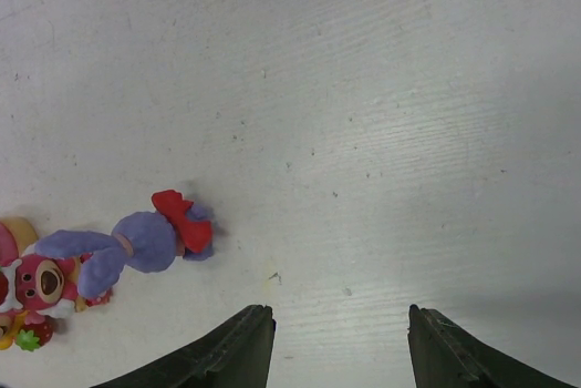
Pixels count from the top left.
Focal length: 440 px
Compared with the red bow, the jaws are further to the right in the image.
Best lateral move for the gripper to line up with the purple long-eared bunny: left.
